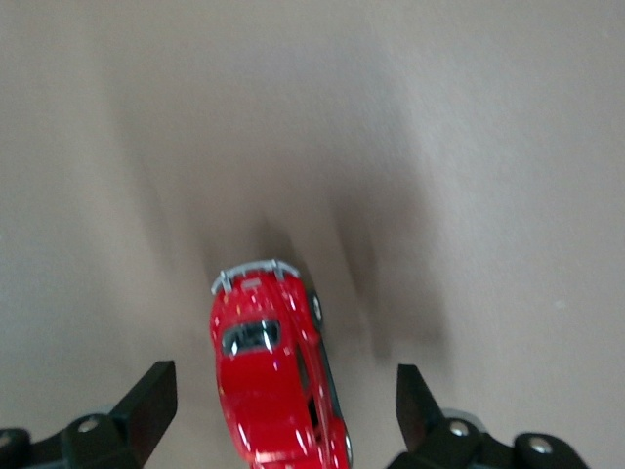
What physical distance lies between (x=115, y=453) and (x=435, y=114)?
154mm

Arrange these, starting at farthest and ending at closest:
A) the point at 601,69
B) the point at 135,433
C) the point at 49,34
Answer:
the point at 49,34, the point at 601,69, the point at 135,433

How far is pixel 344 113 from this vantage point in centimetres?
15.7

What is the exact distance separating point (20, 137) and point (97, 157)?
3.9 cm

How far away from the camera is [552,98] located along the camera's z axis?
0.15 meters

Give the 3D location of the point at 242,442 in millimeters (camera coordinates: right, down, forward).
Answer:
(-28, 79, 143)

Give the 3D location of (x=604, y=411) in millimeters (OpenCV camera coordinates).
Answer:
(126, 77, 164)

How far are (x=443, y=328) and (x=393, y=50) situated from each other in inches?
4.69

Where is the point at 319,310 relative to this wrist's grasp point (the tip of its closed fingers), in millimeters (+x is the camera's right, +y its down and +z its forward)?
(13, -27, 5)

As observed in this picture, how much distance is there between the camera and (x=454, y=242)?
16.0 cm

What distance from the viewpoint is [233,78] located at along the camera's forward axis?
0.522 feet

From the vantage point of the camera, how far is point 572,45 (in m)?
0.14

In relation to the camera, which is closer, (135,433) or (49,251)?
(135,433)

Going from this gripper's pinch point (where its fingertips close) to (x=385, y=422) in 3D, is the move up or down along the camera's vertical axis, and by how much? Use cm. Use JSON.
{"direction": "down", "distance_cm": 2.8}

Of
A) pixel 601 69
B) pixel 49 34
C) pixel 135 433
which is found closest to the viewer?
pixel 135 433

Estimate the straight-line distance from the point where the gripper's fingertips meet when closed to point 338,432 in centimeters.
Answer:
3.1

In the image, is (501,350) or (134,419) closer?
(134,419)

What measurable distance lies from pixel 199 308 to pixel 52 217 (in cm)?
8.3

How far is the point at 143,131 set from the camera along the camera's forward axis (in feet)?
0.55

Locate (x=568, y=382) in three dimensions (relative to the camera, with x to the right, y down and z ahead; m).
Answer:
(0.111, 0.064, 0.164)

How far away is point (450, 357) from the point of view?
168mm

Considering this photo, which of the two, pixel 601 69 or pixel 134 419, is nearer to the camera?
pixel 134 419

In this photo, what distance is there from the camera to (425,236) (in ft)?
0.53

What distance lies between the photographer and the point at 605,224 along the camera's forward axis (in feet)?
0.50

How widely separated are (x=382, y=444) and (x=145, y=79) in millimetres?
198

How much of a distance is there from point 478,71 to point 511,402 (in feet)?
0.47

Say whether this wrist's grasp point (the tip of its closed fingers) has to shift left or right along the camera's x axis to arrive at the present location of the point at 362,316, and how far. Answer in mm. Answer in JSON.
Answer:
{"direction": "right", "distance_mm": 32}
